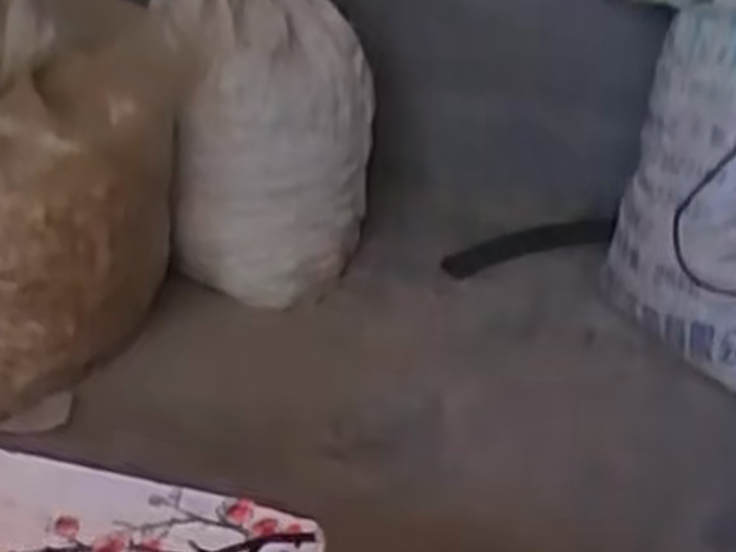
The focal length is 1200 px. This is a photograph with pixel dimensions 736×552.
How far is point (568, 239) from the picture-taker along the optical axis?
1.692m

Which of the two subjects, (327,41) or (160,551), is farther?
(327,41)

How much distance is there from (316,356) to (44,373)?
12.71 inches

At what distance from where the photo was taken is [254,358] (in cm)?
147.6

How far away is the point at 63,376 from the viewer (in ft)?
4.288

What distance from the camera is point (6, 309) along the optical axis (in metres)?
1.203

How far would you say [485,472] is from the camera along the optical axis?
128.4 centimetres

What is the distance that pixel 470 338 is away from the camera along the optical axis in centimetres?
146.0

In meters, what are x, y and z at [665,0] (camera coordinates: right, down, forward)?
(0.392, -0.364, 1.558)

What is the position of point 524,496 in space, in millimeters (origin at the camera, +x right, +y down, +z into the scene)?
(168, 237, 1281)

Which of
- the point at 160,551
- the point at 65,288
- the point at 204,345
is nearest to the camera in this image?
the point at 160,551

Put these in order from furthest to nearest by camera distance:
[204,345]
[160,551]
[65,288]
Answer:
[204,345] > [65,288] > [160,551]

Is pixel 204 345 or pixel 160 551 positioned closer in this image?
pixel 160 551

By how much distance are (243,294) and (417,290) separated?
211mm

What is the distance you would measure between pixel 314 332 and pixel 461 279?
0.206m

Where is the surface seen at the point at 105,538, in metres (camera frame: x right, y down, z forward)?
(-0.098, 0.099, 0.469)

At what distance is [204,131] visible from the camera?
129.0cm

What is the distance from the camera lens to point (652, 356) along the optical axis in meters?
1.429

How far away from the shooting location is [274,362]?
147.2 centimetres

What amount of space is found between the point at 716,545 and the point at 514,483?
8.74 inches

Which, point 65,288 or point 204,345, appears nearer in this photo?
point 65,288

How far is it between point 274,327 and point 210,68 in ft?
1.177

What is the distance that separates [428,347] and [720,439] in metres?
0.367
